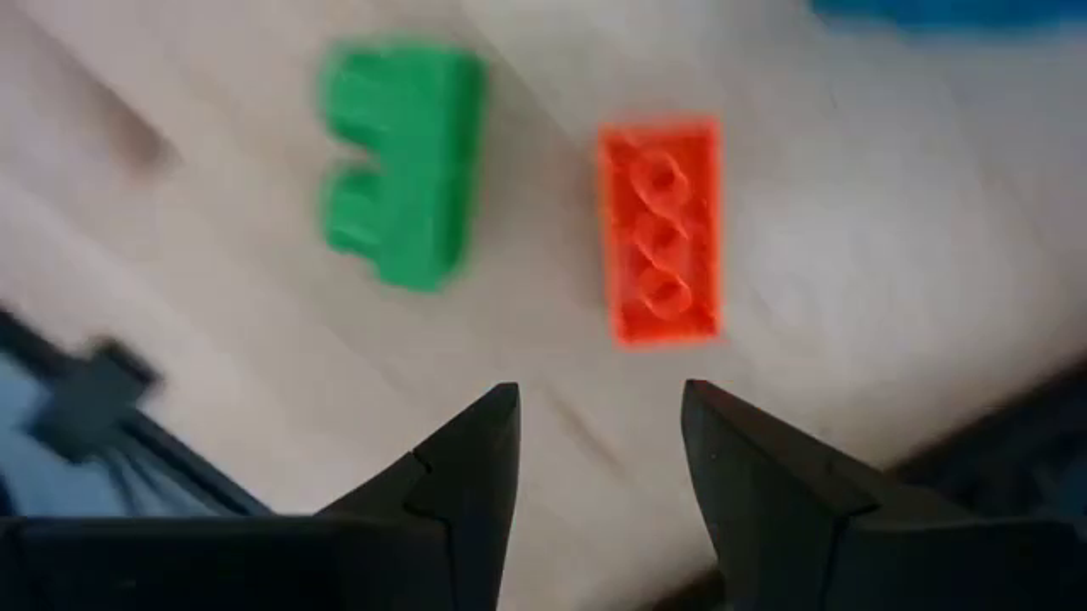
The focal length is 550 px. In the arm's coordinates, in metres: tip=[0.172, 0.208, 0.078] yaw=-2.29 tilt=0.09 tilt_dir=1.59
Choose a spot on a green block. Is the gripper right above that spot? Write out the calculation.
Green block: pixel (403, 162)
Going straight down, the gripper lands at: (594, 265)
Gap right in the image ≈ -0.050 m
Gap up in the image ≈ 0.039 m
Image right, in the arm's axes = (cos(yaw), sin(yaw)) = (cos(-2.29), sin(-2.29)) = (-0.659, -0.752)
Image up, in the arm's axes = (-sin(yaw), cos(yaw)) = (0.752, -0.659)
Move = gap right × image right + gap up × image up = -0.050 × (-0.659, -0.752) + 0.039 × (0.752, -0.659) = (0.062, 0.012) m
New position = tip + move = (0.172, 0.208) + (0.062, 0.012) = (0.234, 0.220) m
Distance to move = √(0.062² + 0.012²) = 0.063 m
Lined up (within 0.02 m)? 0.063 ≥ 0.02, so no
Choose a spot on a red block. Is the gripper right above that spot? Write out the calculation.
Red block: pixel (661, 229)
Going straight down, the gripper lands at: (594, 265)
Gap right in the image ≈ 0.019 m
Gap up in the image ≈ 0.018 m
Image right, in the arm's axes = (cos(yaw), sin(yaw)) = (cos(-2.29), sin(-2.29)) = (-0.659, -0.752)
Image up, in the arm's axes = (-sin(yaw), cos(yaw)) = (0.752, -0.659)
Move = gap right × image right + gap up × image up = 0.019 × (-0.659, -0.752) + 0.018 × (0.752, -0.659) = (0.001, -0.026) m
New position = tip + move = (0.172, 0.208) + (0.001, -0.026) = (0.173, 0.182) m
Distance to move = √(0.001² + (-0.026)²) = 0.026 m
Lined up (within 0.02 m)? 0.026 ≥ 0.02, so no
